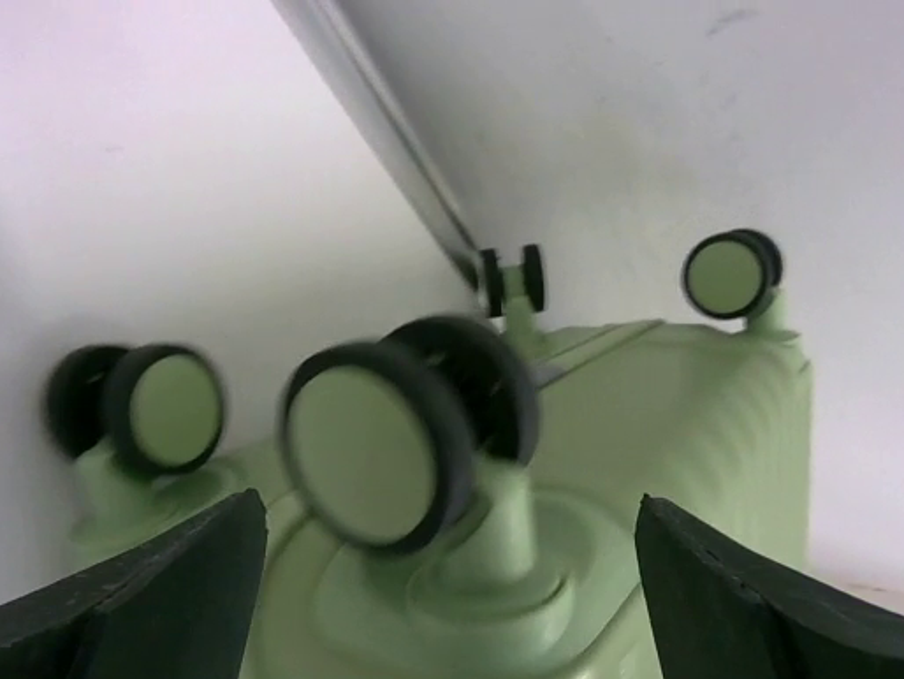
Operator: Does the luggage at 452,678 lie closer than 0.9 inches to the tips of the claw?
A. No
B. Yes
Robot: A.
